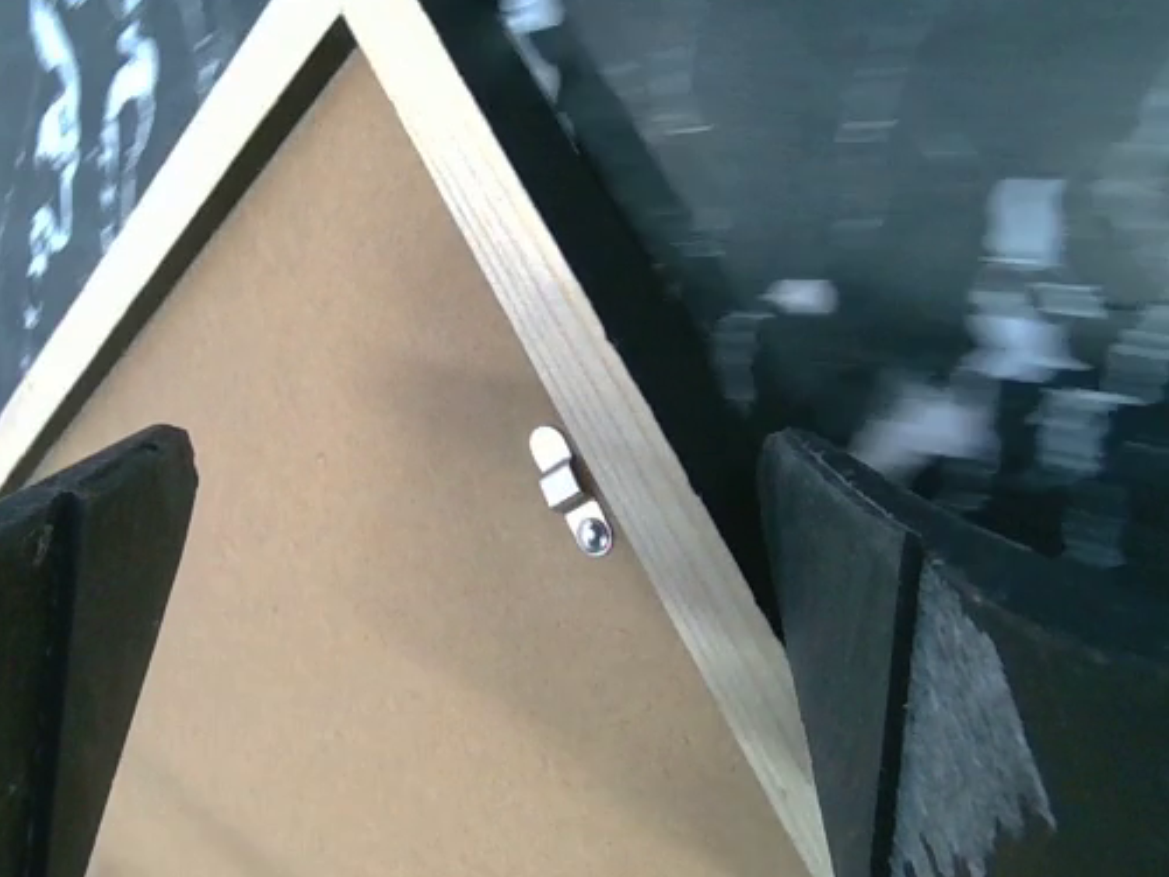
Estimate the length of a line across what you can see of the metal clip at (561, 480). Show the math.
True size ~ 2.4 cm
Edge pixels: (535, 430), (601, 556)
Size in pixels = sqrt((601 - 535)**2 + (556 - 430)**2) = 142 px
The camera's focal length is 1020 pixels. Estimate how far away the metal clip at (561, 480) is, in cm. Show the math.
Distance = focal length * true size / size in pixels = 1020 * 2.4 / 142 = 17.2 cm
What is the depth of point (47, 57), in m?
0.29
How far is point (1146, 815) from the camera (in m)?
0.06
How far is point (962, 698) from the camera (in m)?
0.08
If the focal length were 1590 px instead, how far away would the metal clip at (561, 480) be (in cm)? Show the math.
Distance = focal length * true size / size in pixels = 1590 * 2.4 / 142 = 26.9 cm
